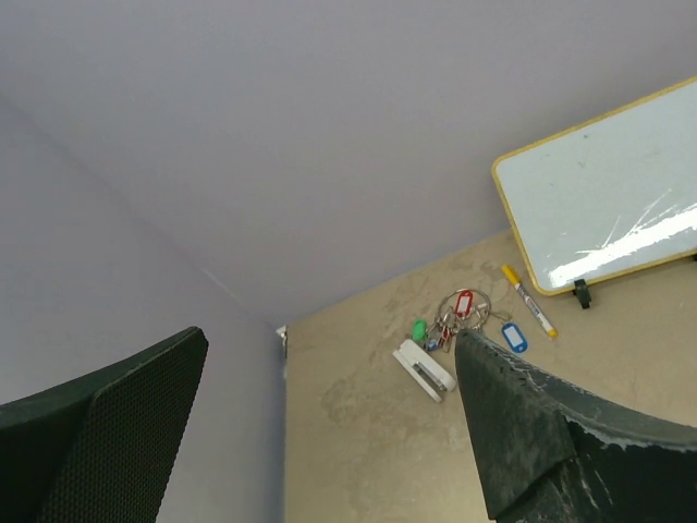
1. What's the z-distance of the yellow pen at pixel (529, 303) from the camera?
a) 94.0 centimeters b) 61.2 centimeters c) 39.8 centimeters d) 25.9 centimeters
b)
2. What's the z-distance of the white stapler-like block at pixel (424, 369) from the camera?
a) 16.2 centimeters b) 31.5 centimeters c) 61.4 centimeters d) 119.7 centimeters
c)
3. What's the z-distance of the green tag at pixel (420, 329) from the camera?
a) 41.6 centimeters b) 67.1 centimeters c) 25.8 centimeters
b)
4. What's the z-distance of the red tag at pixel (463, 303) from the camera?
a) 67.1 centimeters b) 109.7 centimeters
a)
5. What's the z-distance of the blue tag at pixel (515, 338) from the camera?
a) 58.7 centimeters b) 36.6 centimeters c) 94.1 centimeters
a)
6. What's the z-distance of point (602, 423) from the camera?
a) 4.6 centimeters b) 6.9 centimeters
b)
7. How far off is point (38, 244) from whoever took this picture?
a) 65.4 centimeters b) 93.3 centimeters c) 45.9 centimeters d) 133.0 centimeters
c)
